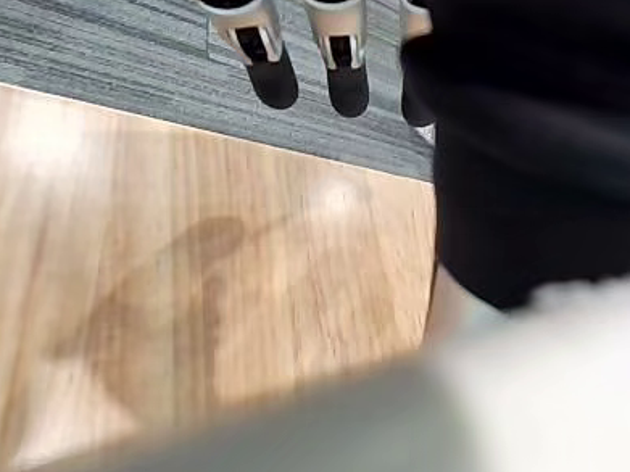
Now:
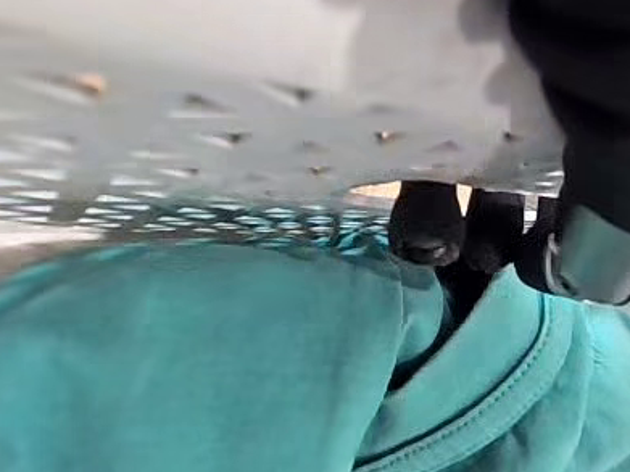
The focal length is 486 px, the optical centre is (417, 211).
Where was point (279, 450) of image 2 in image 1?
out of view
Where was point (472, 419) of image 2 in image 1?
out of view
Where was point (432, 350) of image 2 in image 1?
out of view
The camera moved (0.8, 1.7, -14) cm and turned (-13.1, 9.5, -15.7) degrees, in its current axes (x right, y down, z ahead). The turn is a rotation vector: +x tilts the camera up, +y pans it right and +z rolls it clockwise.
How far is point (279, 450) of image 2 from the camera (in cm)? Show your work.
Same point in image 1: out of view, so can't triangulate
Estimated depth ≈ 10.2 cm
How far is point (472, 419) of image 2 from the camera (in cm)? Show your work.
Same point in image 1: out of view, so can't triangulate
Estimated depth ≈ 12.0 cm
